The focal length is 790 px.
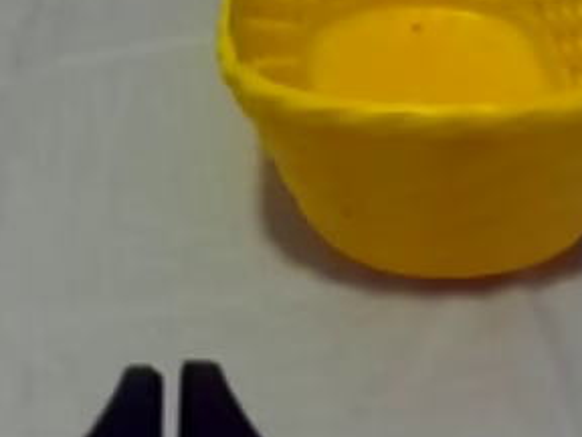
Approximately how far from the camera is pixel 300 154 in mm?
260

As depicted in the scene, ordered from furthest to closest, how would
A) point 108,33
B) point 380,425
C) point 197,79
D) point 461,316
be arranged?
point 108,33
point 197,79
point 461,316
point 380,425

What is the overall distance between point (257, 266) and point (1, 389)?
0.117 meters

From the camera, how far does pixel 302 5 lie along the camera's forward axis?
408mm

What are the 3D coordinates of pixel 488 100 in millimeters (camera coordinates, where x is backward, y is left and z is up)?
(-381, -99, 58)

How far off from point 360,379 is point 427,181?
82 millimetres

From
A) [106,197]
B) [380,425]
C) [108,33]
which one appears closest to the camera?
[380,425]

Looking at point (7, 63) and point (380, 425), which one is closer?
point (380, 425)

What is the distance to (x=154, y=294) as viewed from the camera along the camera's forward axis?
1.054 ft

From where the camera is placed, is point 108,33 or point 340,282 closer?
point 340,282

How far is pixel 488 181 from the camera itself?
9.93 inches

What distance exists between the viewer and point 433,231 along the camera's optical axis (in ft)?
0.910

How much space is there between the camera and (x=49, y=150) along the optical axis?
1.261 feet

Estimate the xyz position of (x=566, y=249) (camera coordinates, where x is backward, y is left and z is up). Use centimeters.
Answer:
(-32.1, -11.8, -1.3)

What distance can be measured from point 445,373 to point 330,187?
84 mm

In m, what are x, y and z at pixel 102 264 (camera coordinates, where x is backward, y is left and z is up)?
(-0.334, 0.082, -0.020)

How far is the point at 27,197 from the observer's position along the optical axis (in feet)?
1.194

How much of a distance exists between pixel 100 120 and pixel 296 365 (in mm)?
178

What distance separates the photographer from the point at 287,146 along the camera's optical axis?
260 millimetres

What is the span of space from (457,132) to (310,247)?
0.114 meters

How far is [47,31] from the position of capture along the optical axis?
45.7 cm

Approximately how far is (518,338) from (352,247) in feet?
0.245

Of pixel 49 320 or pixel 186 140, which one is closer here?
pixel 49 320
